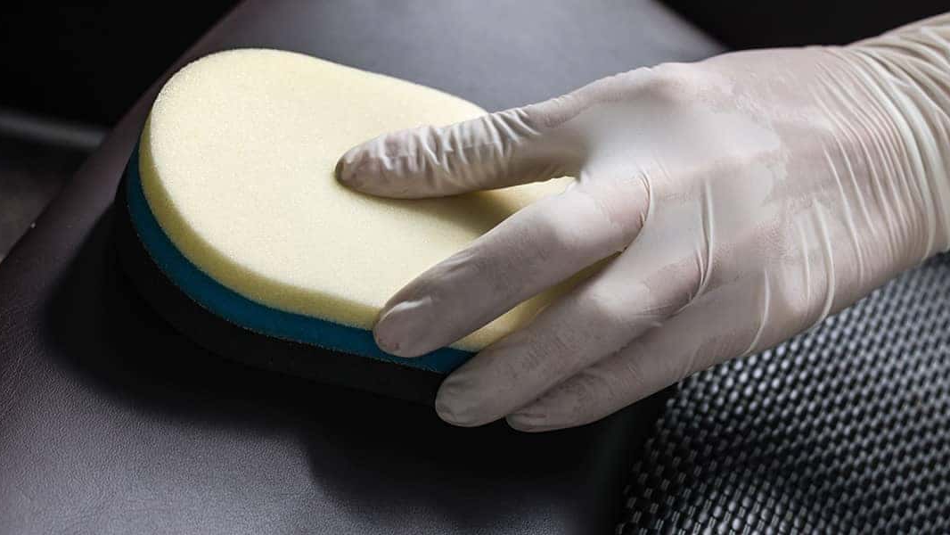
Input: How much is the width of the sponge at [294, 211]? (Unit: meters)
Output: Roughly 0.085 m.
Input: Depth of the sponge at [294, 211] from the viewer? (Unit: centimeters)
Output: Roughly 42.2 cm.
